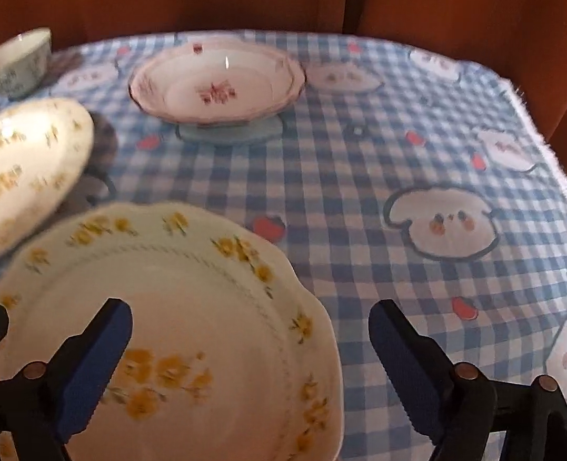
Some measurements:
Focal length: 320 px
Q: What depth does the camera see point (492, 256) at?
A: 23.5 cm from the camera.
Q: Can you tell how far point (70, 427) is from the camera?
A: That's 5.5 cm.
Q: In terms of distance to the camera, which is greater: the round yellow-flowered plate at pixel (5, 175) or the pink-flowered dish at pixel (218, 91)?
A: The pink-flowered dish lies farther out.
